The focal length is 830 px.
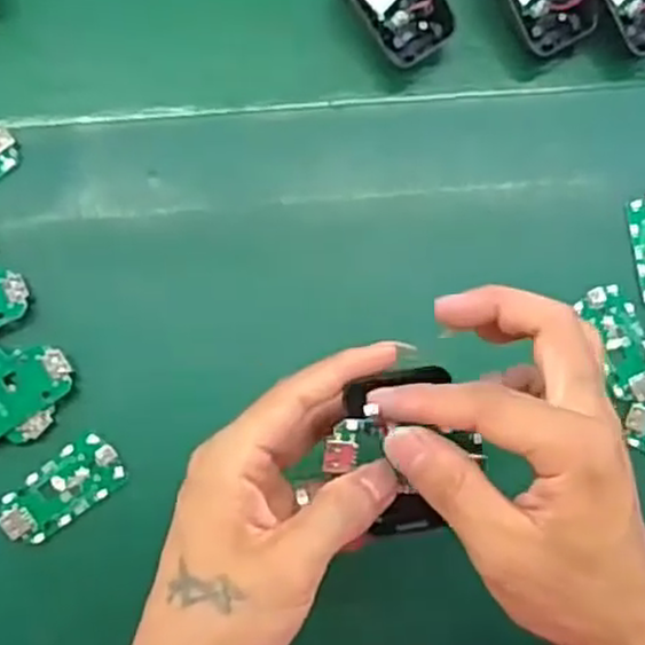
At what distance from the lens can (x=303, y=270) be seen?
0.435 metres

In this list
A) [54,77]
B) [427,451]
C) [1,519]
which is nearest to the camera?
[427,451]

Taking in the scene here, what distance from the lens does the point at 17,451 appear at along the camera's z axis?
1.391ft

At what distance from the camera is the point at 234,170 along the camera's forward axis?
1.454ft

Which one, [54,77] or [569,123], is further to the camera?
[54,77]

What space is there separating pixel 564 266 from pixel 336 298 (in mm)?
123

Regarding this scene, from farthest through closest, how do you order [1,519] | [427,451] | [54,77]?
[54,77]
[1,519]
[427,451]

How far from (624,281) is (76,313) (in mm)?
287

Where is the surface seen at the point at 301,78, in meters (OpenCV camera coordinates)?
(-0.016, -0.209, 0.747)

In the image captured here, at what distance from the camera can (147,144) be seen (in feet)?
1.453

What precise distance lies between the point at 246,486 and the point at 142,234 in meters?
0.187

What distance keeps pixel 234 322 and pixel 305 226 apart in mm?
62

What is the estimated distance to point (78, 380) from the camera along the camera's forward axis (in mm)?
431

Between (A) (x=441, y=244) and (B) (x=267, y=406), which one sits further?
(A) (x=441, y=244)

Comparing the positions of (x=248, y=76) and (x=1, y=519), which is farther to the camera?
(x=248, y=76)

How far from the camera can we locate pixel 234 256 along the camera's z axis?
0.439 m

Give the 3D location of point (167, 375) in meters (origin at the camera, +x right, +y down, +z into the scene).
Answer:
(-0.079, 0.028, 0.434)

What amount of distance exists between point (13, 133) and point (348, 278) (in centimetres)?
18.4

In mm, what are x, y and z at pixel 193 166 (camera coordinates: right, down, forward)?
(-65, -79, 444)

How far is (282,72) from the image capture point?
0.743 metres

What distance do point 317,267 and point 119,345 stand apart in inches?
4.27

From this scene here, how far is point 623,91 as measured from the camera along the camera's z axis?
451mm

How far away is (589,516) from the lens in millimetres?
272
